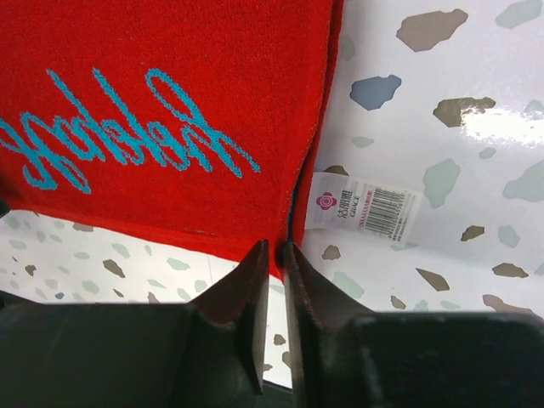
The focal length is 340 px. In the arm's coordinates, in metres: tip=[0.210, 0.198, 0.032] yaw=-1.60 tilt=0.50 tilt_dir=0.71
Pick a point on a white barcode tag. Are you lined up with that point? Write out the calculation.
White barcode tag: at (346, 203)
Where the gripper would land: (287, 230)
Error right in the picture: about 0.026 m
Error up in the picture: about 0.015 m
Picture right, in the arm's axes = (cos(yaw), sin(yaw)) = (cos(-1.60), sin(-1.60)) = (-0.029, -1.000)
Picture up, in the arm's axes = (-sin(yaw), cos(yaw)) = (1.000, -0.029)
Move = error right * picture right + error up * picture up = 0.026 * (-0.029, -1.000) + 0.015 * (1.000, -0.029) = (0.014, -0.026) m
New position = tip + move = (0.210, 0.198) + (0.014, -0.026) = (0.224, 0.172) m
Length of the move = sqrt(0.014^2 + (-0.026)^2) = 0.030 m
Lined up (within 0.02 m)? 0.030 >= 0.02, so no
